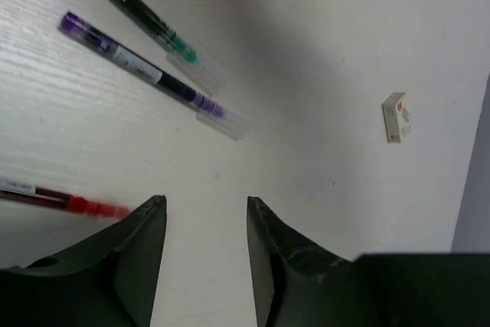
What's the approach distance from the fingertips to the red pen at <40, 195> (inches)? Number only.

0.5

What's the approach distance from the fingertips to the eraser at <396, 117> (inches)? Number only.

8.3

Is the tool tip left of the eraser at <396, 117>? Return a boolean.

True

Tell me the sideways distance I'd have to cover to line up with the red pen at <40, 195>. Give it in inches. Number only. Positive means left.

3.4

